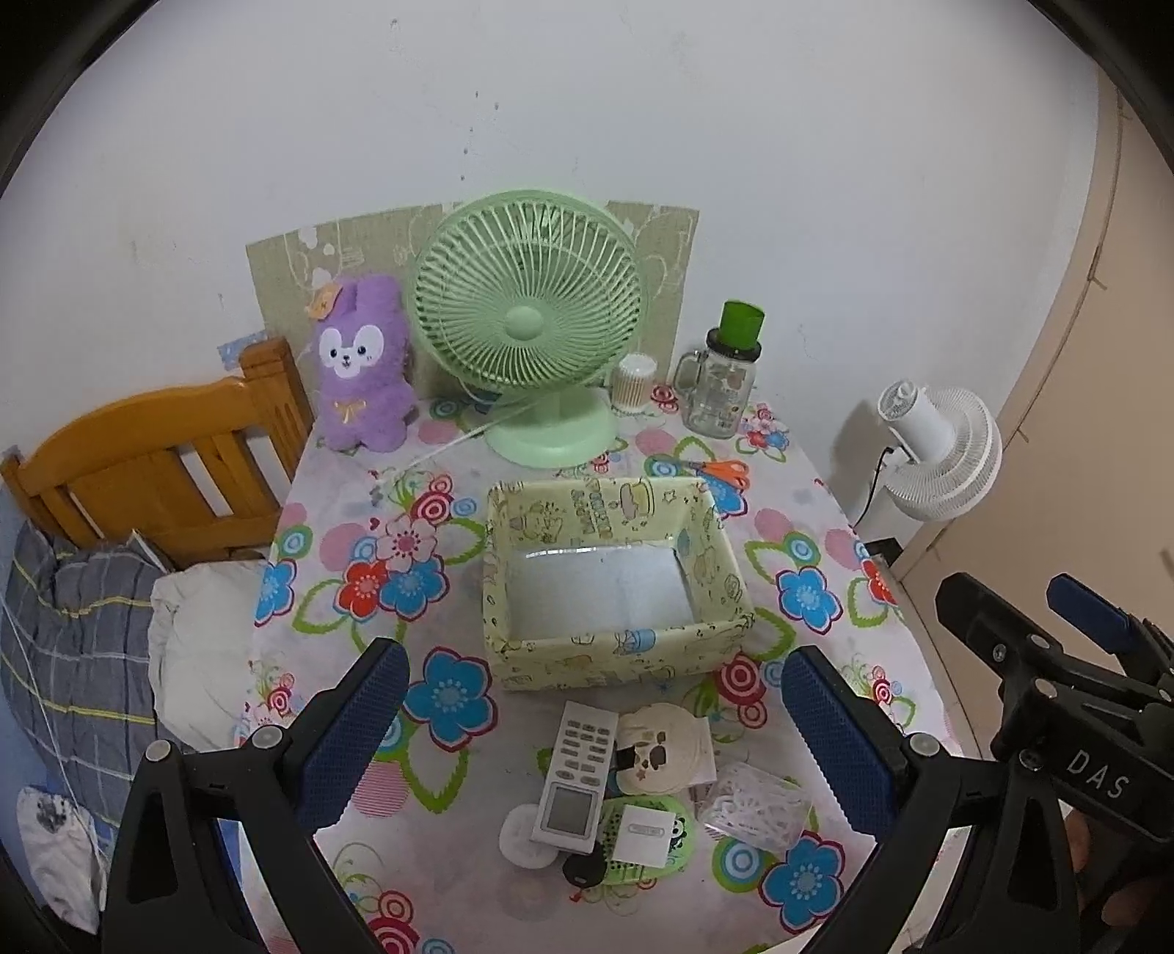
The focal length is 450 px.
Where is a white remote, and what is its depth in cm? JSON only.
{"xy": [580, 759], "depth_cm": 30.2}
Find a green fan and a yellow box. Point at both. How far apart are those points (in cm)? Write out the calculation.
Green fan: at (527, 296), depth ≈ 33.2 cm
Yellow box: at (596, 511), depth ≈ 41.6 cm
Gap in the image plane ≈ 18.3 cm
Depth gap = 41.6 - 33.2 = 8.4 cm
Distance = √(gap in the image plane² + depth gap²) = √(18.3² + 8.4²) = 20.1 cm
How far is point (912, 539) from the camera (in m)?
1.259
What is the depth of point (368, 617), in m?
0.389
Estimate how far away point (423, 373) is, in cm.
59.1
